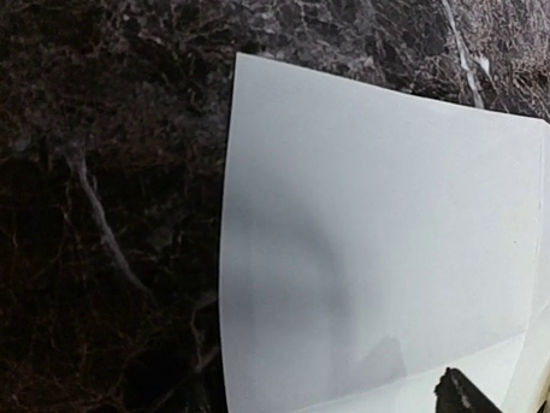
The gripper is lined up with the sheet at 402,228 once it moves 2.6 centimetres to the right and 1.7 centimetres up.
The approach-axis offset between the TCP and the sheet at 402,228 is 5.2 centimetres.
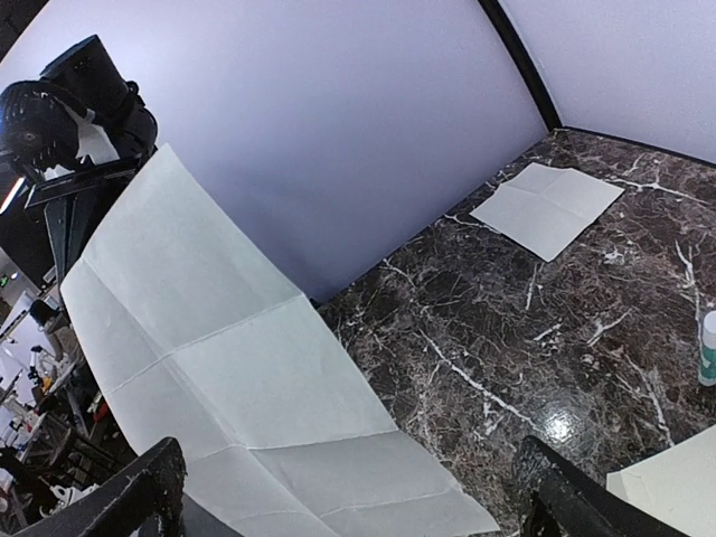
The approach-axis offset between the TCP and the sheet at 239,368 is 7.2 centimetres.
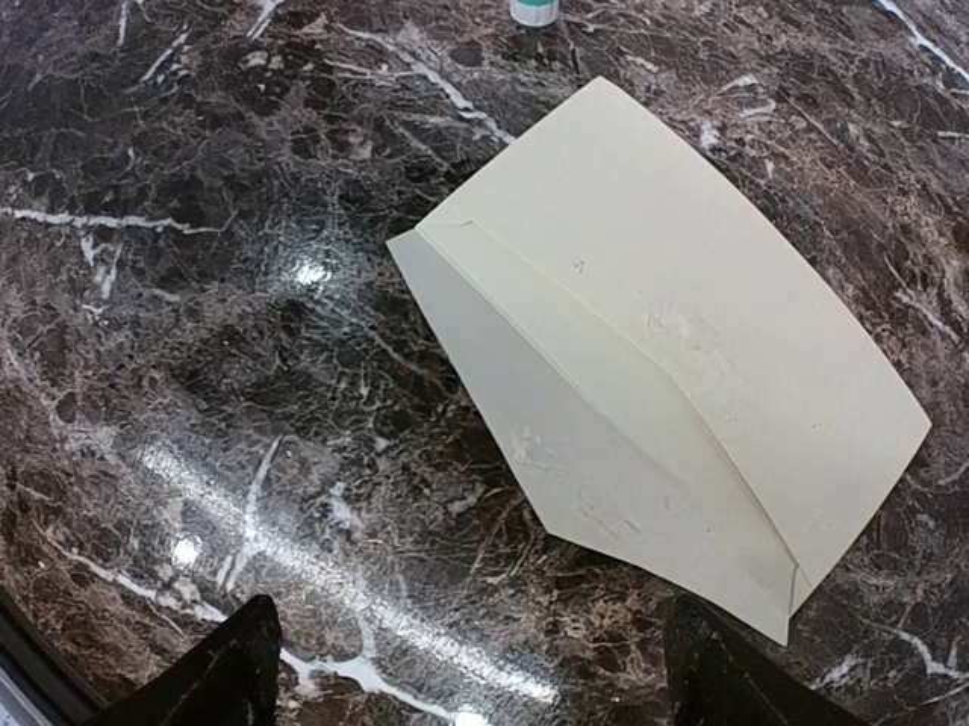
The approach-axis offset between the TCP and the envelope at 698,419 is 9.3 centimetres.
